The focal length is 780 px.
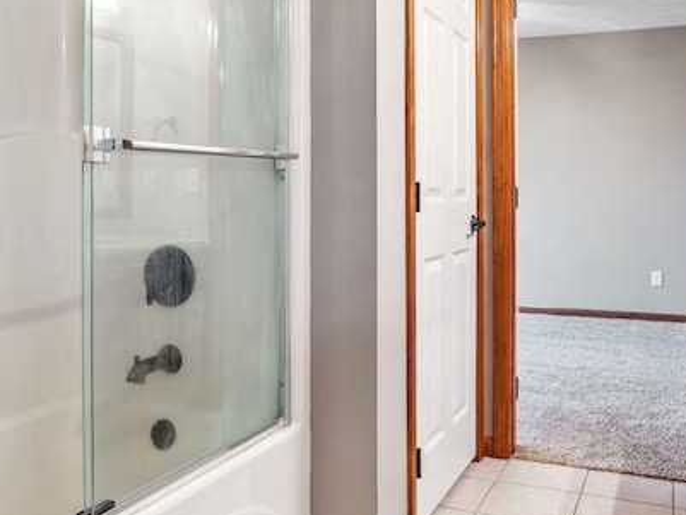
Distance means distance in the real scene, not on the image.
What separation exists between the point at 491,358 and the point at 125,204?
2.04m

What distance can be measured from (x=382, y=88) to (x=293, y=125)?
269 mm

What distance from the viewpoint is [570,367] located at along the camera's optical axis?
492 cm

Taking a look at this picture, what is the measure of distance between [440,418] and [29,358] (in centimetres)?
138

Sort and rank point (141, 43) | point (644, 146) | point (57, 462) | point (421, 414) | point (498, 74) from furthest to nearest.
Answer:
point (644, 146)
point (498, 74)
point (421, 414)
point (57, 462)
point (141, 43)

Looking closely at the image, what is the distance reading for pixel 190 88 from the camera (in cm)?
182

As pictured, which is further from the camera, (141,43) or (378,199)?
(378,199)

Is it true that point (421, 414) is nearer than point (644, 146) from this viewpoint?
Yes

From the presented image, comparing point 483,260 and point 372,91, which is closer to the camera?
point 372,91

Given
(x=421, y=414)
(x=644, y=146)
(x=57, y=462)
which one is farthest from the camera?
(x=644, y=146)

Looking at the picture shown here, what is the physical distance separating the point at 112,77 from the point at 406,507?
1.55 metres

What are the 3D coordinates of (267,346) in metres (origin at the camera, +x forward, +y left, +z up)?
(2.13, 0.20, -0.24)

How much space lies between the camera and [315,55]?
2163mm

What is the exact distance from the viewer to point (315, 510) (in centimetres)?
223

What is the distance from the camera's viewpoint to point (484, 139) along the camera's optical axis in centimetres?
321

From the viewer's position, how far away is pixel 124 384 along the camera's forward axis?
1670mm

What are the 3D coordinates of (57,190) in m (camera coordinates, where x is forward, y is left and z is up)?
(2.10, 0.77, 0.18)

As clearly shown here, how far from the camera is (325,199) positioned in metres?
2.17

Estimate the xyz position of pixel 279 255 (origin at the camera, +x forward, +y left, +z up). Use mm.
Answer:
(2141, 173, 6)

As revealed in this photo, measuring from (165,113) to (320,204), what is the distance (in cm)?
59

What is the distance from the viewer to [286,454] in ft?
6.93

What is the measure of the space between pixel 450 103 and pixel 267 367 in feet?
4.13

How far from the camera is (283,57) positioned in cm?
211
